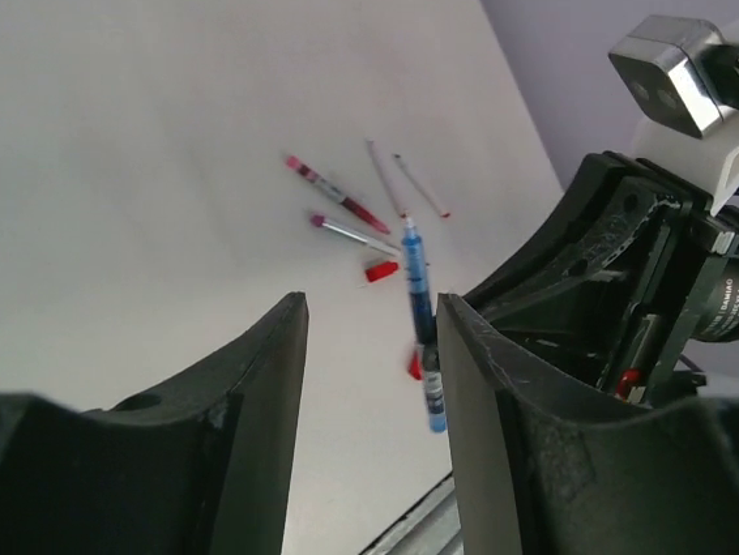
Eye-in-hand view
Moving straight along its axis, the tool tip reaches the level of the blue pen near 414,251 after 0.05 m.
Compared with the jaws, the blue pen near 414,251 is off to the right.
